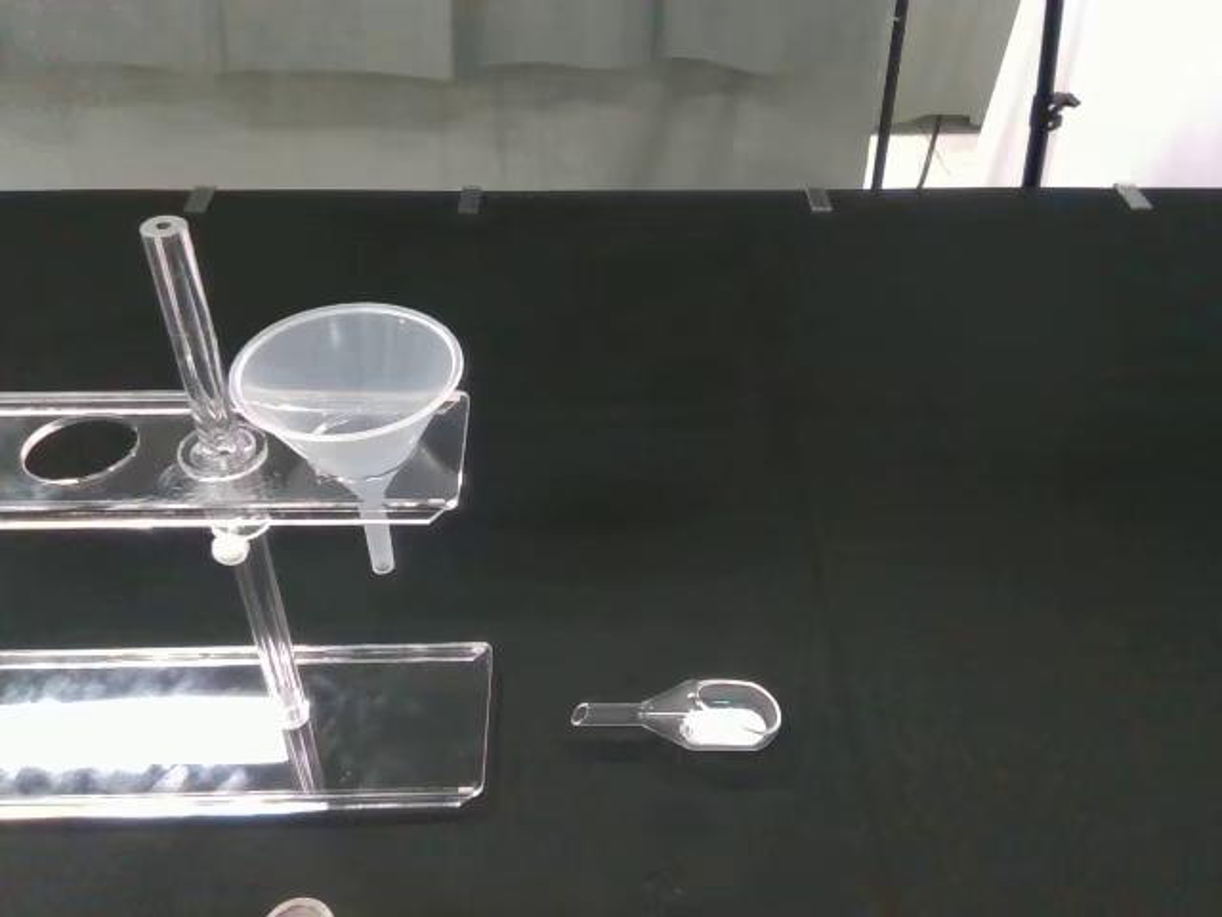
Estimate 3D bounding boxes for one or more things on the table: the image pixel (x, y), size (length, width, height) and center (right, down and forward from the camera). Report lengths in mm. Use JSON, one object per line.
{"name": "clear glass scoop", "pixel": [713, 713], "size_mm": [105, 28, 19], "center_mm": [34, 132, 595]}

